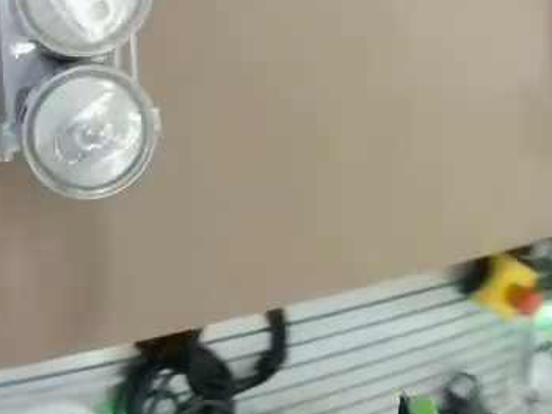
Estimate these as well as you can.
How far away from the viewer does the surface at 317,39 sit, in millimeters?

415 mm

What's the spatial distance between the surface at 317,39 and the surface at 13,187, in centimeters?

24.2 cm

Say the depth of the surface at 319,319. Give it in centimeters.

67.0 cm

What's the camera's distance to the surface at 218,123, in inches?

15.7 in

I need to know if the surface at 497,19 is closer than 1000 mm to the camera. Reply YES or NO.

YES

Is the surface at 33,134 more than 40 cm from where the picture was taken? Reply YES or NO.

NO

